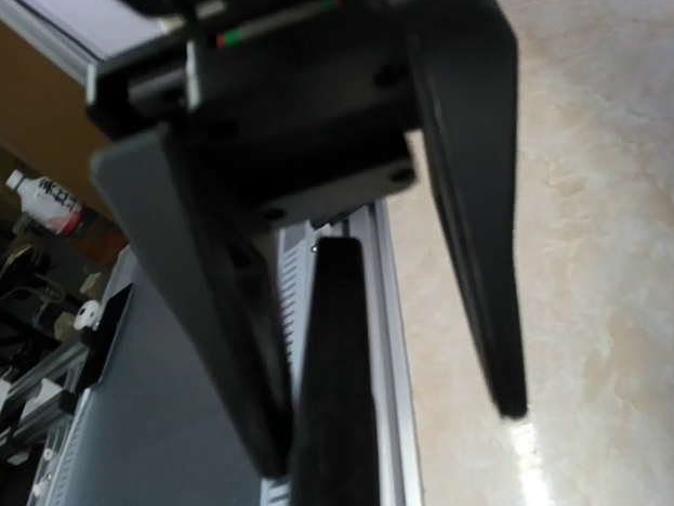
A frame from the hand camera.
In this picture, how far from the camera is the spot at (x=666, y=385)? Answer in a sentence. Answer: It's about 23.3 centimetres away.
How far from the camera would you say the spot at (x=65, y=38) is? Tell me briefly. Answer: 66.5 centimetres or so.
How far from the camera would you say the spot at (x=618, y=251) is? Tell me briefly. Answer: Around 29.3 centimetres.
